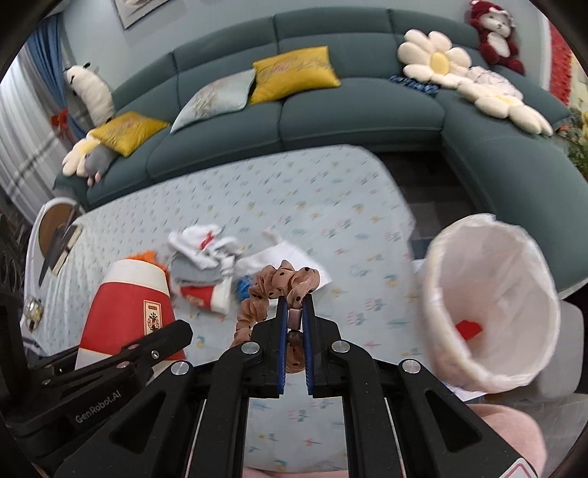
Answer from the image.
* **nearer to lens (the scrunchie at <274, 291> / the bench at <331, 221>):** the scrunchie
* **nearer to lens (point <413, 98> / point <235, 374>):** point <235, 374>
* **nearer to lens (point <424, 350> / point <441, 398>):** point <441, 398>
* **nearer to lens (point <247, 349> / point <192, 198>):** point <247, 349>
